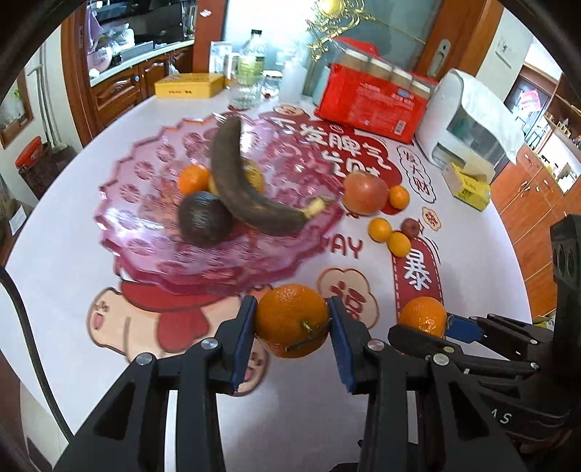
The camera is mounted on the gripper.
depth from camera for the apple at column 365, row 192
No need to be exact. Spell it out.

two hundred eighty-six millimetres

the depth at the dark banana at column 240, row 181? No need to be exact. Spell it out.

two hundred three millimetres

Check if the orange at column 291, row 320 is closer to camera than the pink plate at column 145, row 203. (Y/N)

Y

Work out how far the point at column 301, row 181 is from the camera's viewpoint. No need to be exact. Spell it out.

two hundred seventy-eight millimetres

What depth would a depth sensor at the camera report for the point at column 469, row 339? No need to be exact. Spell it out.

one hundred twenty millimetres

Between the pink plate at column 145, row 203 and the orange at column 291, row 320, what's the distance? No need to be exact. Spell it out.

two hundred thirty-one millimetres

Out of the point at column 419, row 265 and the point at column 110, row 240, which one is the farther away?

the point at column 419, row 265

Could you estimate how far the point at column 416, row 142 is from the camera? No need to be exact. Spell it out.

five hundred sixty-seven millimetres

